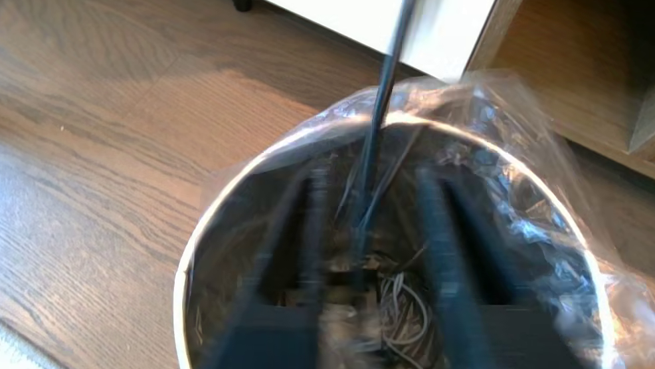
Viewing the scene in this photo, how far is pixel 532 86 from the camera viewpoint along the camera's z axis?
0.449 meters

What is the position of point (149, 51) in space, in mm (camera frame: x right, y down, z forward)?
(-256, -190, 634)

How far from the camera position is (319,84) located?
24.03 inches

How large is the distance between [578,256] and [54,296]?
20.45 inches

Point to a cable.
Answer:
[388, 71]

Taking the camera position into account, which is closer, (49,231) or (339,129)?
(339,129)

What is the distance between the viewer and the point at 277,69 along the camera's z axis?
2.039ft

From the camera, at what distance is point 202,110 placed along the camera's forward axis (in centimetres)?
59.2

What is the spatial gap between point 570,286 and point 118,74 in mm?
617

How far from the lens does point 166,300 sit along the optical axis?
485 mm

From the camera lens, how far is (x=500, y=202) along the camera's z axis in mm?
213

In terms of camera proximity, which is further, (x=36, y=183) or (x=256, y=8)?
(x=256, y=8)

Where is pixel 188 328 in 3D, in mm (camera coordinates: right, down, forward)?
(-60, 63, 187)

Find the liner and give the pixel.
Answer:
(551, 171)

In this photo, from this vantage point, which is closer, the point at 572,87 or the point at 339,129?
the point at 339,129

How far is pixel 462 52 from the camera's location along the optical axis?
42.0 cm

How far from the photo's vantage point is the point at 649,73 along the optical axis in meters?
0.453

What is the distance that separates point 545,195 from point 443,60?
272 mm
